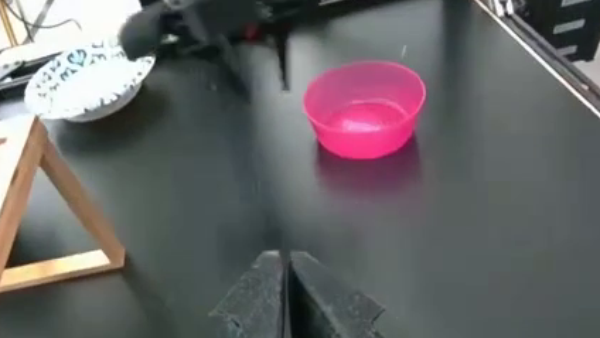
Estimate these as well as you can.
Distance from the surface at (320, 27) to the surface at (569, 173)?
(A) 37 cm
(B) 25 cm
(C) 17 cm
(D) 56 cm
A

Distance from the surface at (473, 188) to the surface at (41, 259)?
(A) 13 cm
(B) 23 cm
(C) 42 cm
C

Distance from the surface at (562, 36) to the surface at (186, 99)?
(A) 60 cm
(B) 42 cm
A

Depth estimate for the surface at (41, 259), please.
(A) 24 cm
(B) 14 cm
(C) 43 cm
C

